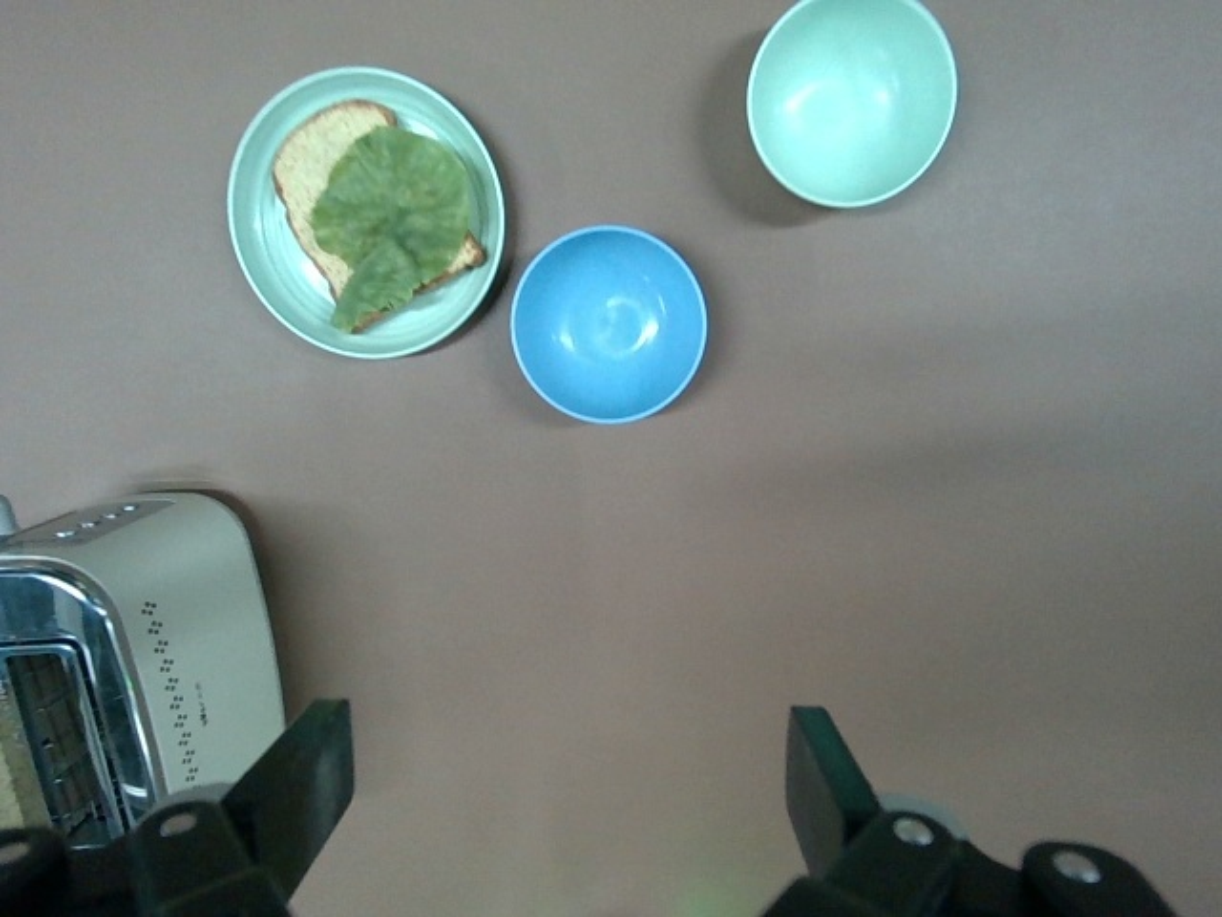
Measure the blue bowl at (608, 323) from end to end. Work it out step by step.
True span ≈ 13.5 cm
Opposite edges: (608, 226), (608, 423)
Span in pixels = 423 − 226 = 197 px
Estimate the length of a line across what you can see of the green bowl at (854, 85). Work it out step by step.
True span ≈ 13.4 cm
Opposite edges: (747, 104), (955, 104)
Span in pixels = 955 − 747 = 208 px
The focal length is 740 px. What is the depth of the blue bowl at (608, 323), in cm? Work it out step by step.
Depth = focal length × true span / span in pixels = 740 × 13.5 / 197 = 50.7 cm
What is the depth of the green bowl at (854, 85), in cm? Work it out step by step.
Depth = focal length × true span / span in pixels = 740 × 13.4 / 208 = 47.7 cm
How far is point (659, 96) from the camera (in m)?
0.53
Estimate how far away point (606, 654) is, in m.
0.62
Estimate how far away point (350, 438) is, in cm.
58.6
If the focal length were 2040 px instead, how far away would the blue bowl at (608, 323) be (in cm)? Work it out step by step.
Depth = focal length × true span / span in pixels = 2040 × 13.5 / 197 = 139.8 cm
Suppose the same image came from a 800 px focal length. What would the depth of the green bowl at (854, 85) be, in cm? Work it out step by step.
Depth = focal length × true span / span in pixels = 800 × 13.4 / 208 = 51.5 cm
